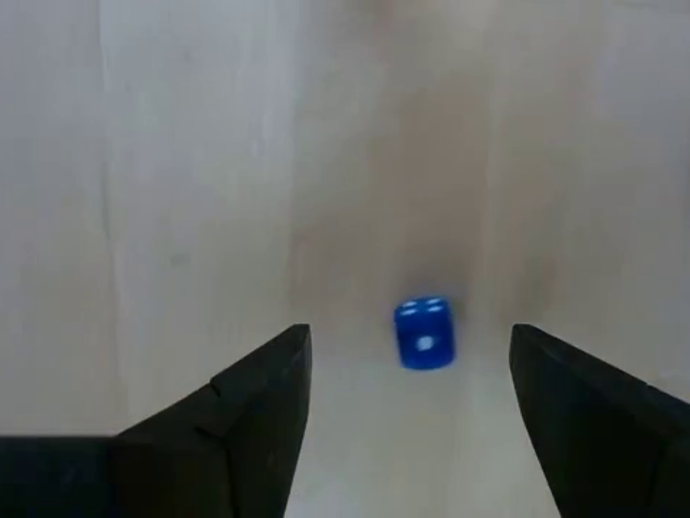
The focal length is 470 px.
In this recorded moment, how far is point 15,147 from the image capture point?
0.12 meters

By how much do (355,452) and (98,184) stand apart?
0.327ft

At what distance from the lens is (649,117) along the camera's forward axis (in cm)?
10.8

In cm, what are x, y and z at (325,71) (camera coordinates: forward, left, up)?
(11.1, 0.4, 4.5)

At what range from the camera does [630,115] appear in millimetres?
109

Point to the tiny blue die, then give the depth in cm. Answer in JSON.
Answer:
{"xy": [423, 334], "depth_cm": 11.8}

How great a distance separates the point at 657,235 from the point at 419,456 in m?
0.09

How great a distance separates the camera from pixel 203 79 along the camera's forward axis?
4.46 inches

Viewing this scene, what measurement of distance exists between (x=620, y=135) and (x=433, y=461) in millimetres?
99

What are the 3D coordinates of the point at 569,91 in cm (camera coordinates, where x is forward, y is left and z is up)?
(10.8, -5.4, 4.0)

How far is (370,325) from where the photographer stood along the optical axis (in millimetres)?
124

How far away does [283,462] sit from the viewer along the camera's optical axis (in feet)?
0.28

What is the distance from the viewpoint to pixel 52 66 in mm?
115

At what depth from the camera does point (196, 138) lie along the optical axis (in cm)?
11.6

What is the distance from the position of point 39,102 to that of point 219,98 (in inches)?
1.77
